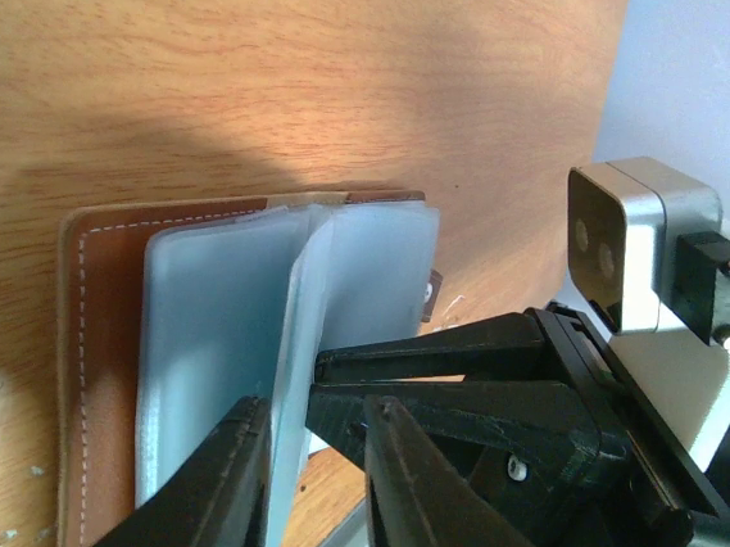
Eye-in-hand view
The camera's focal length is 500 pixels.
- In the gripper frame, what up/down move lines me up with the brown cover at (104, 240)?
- Move 2.8 cm up.
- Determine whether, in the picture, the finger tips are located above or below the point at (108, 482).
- In the picture, the finger tips are above the point at (108, 482).
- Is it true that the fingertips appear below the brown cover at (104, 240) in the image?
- Yes.
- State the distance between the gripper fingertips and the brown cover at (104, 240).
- Close to 5.7 cm.
